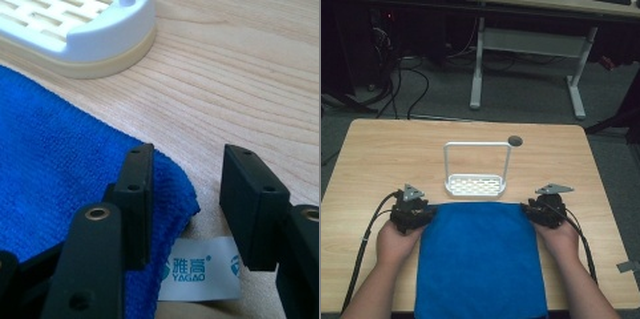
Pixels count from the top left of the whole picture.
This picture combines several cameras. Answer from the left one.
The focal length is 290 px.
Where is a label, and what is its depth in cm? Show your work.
Position in the image: (201, 270)
Opposite edges: (199, 238), (199, 301)
Size in the image = 301 - 238 = 63 px
Real size ~ 2.0 cm
Distance from the camera = focal length * real size / size in the image = 290 * 2.0 / 63 = 9.2 cm
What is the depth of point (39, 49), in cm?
13.7
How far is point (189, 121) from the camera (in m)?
0.13
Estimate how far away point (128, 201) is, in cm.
6.9
